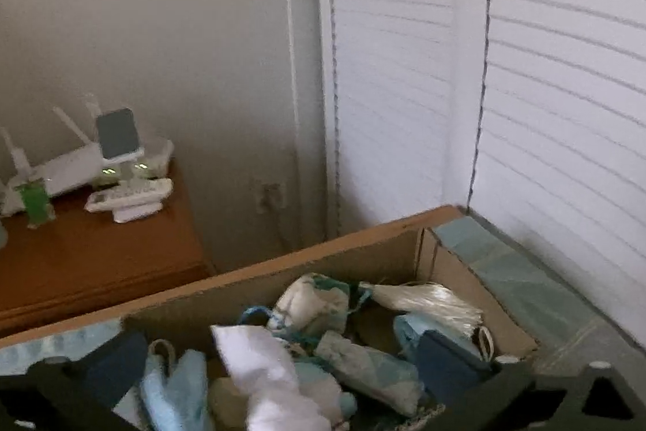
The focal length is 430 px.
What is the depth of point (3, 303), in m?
0.467
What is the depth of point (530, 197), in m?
0.384
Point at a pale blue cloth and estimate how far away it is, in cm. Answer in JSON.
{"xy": [177, 399], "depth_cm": 18.9}
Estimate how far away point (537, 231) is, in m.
0.384
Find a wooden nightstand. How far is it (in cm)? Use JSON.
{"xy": [67, 266], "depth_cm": 52.6}
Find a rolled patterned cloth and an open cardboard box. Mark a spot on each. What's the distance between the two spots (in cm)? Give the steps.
Rolled patterned cloth: pixel (373, 370), depth ≈ 25.0 cm
Open cardboard box: pixel (183, 301), depth ≈ 27.1 cm
Offset across the image ≈ 12.6 cm
Depth offset = 27.1 − 25.0 = 2.1 cm
Distance = √(offset across the image² + depth offset²) = √(12.6² + 2.1²) = 12.8 cm
